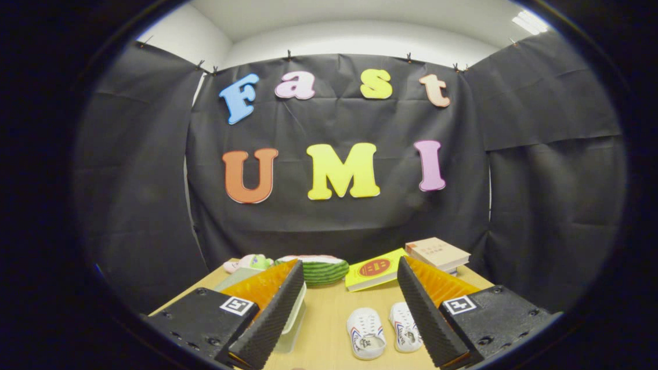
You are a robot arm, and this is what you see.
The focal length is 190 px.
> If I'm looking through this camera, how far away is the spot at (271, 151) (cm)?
92.1 centimeters
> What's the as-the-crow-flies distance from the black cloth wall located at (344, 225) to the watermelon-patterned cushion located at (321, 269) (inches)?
12.5 inches
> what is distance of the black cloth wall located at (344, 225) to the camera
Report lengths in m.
0.880 meters
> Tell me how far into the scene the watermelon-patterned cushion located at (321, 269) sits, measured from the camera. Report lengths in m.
0.607 meters
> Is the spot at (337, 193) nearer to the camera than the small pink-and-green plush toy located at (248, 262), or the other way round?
the small pink-and-green plush toy located at (248, 262)
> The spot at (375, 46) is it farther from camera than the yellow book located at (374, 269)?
yes
